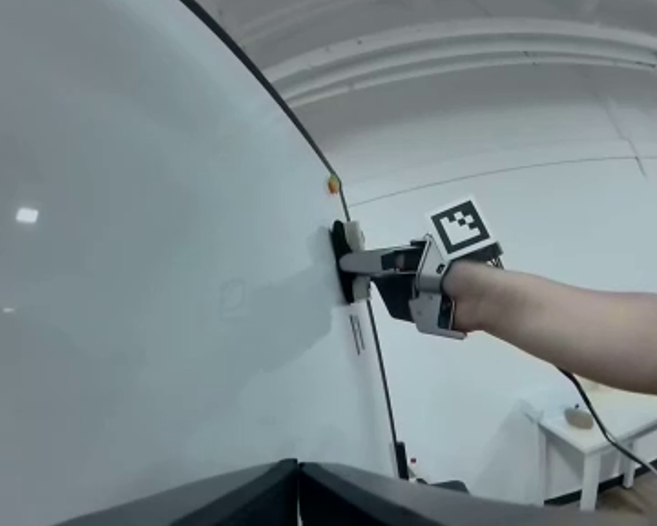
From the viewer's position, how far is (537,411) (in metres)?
1.198

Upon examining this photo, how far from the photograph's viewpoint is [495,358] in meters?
1.447

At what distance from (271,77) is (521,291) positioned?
5.559 feet

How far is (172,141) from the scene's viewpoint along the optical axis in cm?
13.8

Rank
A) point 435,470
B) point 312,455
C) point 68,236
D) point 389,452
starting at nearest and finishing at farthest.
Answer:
point 68,236 → point 312,455 → point 389,452 → point 435,470

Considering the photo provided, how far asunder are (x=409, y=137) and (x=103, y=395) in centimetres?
218.5

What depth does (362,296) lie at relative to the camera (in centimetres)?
38.1

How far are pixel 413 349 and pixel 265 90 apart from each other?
152.5 cm

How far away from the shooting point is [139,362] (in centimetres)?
8.1

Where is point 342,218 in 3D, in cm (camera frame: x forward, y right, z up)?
(52.5, 2.6, 8.4)

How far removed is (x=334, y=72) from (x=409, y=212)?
3.107ft

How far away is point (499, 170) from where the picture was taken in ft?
5.744

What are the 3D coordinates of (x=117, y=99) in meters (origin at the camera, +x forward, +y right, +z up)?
(0.105, -0.095, 0.084)

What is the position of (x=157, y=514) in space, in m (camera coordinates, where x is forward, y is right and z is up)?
(0.043, -0.043, -0.063)

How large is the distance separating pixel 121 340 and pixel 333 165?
6.666ft

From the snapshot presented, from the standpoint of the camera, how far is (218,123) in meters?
0.192

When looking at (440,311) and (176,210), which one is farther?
(440,311)

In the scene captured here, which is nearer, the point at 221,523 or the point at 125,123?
the point at 221,523

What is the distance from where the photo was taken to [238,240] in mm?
173

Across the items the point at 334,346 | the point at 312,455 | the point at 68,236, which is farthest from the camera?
the point at 334,346

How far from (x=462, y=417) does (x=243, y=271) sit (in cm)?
171.4

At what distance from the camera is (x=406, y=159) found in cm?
188.8

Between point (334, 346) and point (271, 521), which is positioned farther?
point (334, 346)
